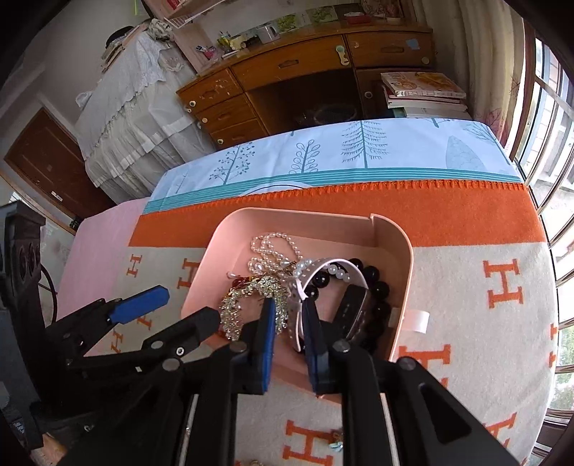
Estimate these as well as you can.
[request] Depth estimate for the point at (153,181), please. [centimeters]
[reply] 131.7 cm
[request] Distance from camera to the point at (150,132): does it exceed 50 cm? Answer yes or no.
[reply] Yes
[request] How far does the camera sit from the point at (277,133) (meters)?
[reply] 1.084 m
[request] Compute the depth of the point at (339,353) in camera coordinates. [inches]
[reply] 2.8 in
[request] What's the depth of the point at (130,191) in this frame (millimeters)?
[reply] 1481 mm
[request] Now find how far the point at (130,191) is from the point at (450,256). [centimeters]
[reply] 204.9 cm
